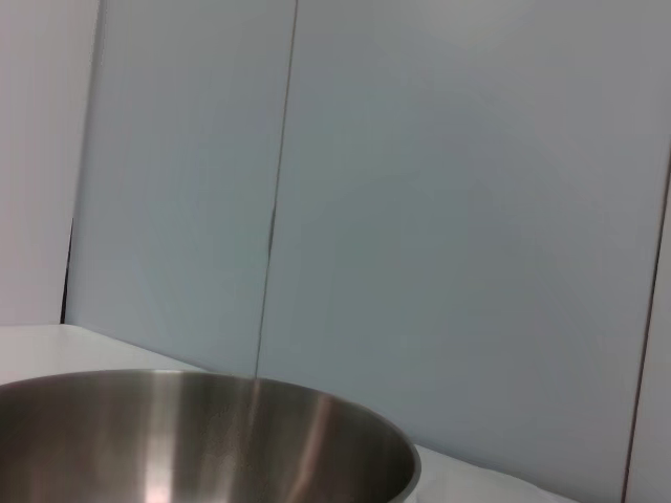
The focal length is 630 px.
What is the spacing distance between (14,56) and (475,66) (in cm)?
62.1

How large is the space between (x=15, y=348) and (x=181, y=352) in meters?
0.195

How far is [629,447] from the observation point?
49.0 cm

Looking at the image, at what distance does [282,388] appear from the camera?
393 mm

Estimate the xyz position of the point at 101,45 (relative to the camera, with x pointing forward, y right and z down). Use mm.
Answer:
(933, -351, -302)

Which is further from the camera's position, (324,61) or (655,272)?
(324,61)

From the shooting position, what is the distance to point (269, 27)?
0.735 m

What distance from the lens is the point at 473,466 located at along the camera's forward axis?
0.562 meters

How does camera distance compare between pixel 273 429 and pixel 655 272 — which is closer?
pixel 273 429

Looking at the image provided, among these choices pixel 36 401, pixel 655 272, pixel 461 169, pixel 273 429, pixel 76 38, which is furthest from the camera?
pixel 76 38

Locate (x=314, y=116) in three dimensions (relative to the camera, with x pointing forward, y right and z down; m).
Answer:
(0.692, -0.031, -0.149)

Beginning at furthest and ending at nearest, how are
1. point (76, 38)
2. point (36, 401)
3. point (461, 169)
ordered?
point (76, 38), point (461, 169), point (36, 401)

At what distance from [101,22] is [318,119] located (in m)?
0.450

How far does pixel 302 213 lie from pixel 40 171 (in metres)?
0.435

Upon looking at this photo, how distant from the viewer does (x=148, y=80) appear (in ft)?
2.844

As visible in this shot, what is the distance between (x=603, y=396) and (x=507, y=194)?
183 millimetres

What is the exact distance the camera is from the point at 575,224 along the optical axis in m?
0.521

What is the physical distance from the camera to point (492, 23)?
57.0cm

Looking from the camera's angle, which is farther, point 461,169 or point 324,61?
point 324,61

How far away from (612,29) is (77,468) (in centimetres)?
49.2

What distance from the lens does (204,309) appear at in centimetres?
78.9

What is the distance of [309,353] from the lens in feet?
2.256

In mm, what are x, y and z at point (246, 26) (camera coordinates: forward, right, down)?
(757, -113, -268)
